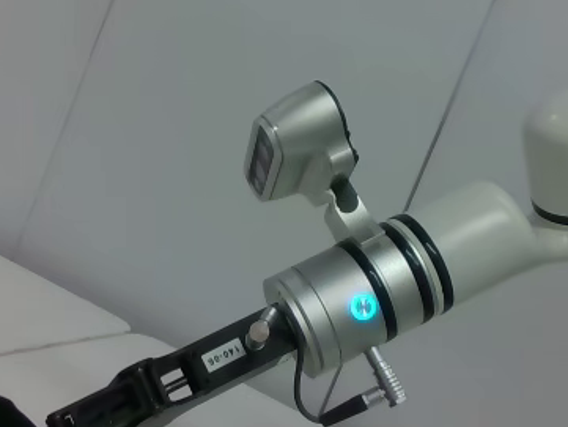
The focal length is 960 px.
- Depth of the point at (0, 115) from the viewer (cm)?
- 101.2 centimetres
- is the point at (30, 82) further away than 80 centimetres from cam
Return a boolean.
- true
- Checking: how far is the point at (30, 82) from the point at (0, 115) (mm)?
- 49 millimetres
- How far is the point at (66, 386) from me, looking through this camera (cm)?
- 71.8 centimetres
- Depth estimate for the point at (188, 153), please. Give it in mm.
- 963 millimetres
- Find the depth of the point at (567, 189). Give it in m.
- 0.554 metres
